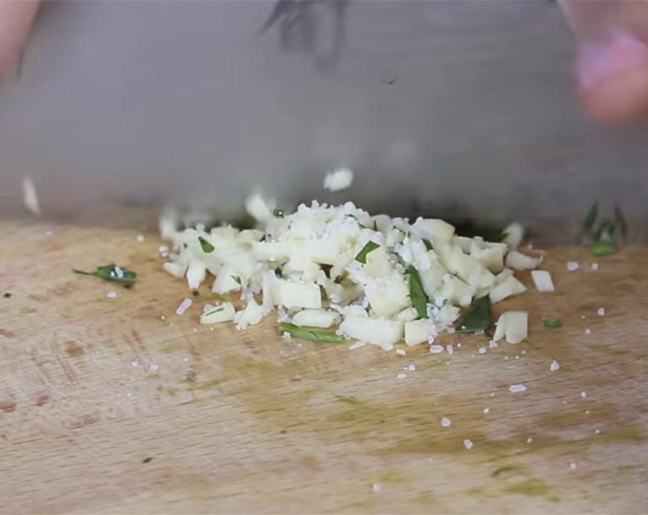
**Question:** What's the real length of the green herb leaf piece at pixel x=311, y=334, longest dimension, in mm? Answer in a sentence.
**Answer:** In the real world, the longest dimension of the green herb leaf piece at pixel x=311, y=334 is about 12 mm.

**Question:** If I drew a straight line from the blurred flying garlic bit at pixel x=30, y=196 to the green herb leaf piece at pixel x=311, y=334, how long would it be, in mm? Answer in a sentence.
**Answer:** Taking depth into account, the blurred flying garlic bit at pixel x=30, y=196 and the green herb leaf piece at pixel x=311, y=334 are 72 mm apart.

